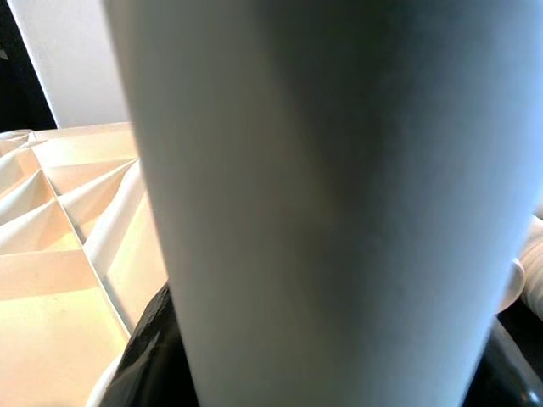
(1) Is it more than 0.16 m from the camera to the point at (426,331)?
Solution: no
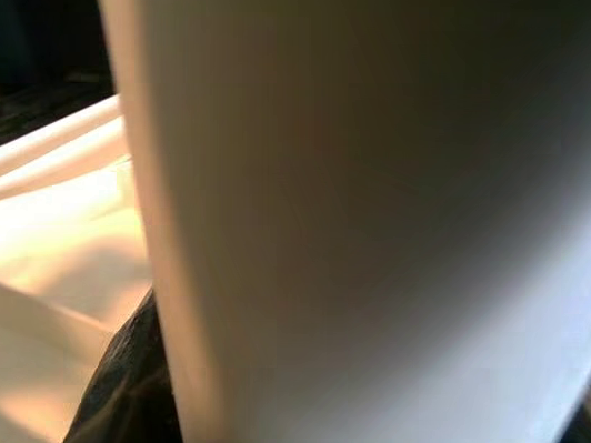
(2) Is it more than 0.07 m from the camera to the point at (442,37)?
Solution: no
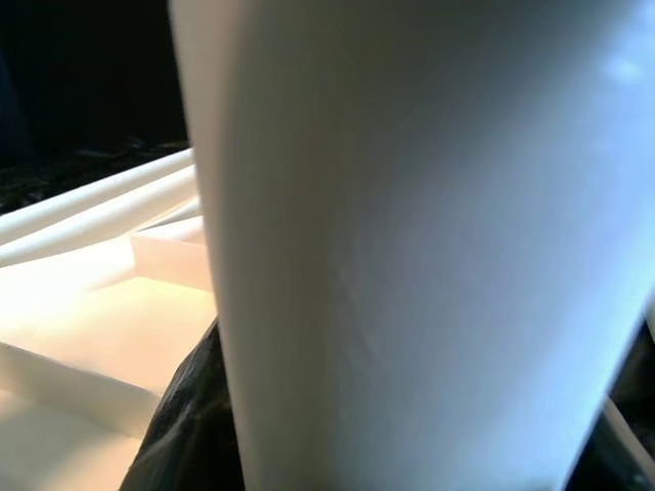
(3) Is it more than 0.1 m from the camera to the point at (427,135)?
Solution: no
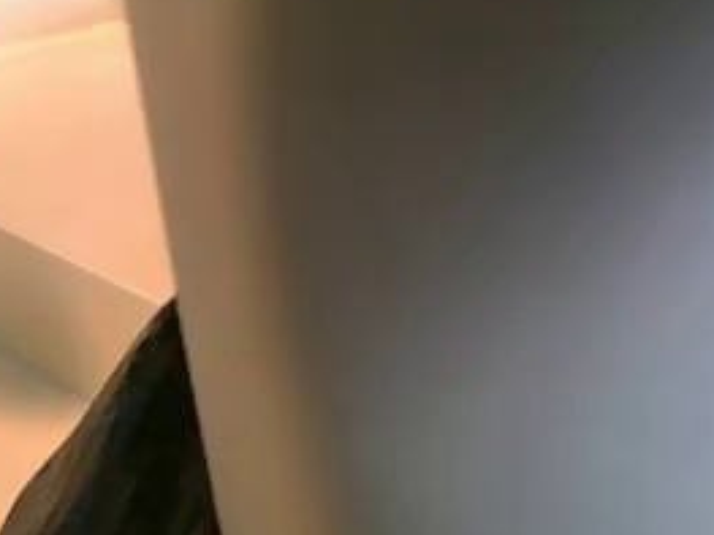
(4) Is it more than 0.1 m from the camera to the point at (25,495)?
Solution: no
